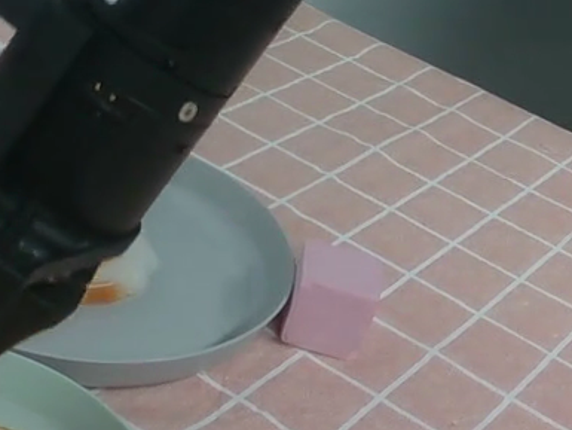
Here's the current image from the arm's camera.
If I'm looking through this camera, how far away is pixel <259, 252>? Report lengths in millimetres. Just the number.
Answer:
646
Estimate the distance between the camera and pixel <433, 192>. Report lengths in millimetres. Just the number.
Answer:
779
Of pixel <260, 261> and pixel <366, 42>, which is a longer way from the camera?
Answer:
pixel <366, 42>
How far do you reckon pixel <433, 192> is from pixel <439, 304>? Report lengths in millimetres. Just the number.
Answer:
121
Where along the depth axis is pixel <528, 210>, counting from the camera? Report lengths in millimetres. Just the number.
Answer:
789
